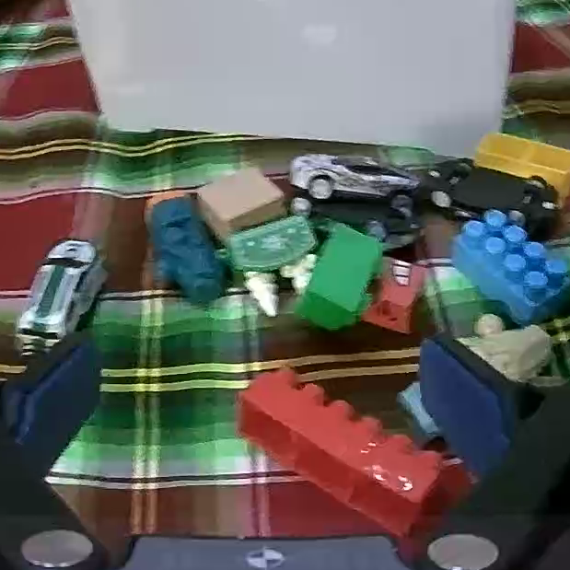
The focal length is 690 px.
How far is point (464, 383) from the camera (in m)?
0.11
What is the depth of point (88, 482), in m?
0.23
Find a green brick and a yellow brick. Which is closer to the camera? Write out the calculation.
Green brick: at (337, 278), depth ≈ 25.4 cm
Yellow brick: at (530, 163), depth ≈ 30.9 cm
Depths: 25.4 < 30.9
Answer: green brick
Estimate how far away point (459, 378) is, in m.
0.12
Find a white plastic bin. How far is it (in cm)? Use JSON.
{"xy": [305, 16], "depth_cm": 32.1}
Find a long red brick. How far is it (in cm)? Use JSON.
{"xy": [342, 444], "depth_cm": 21.2}
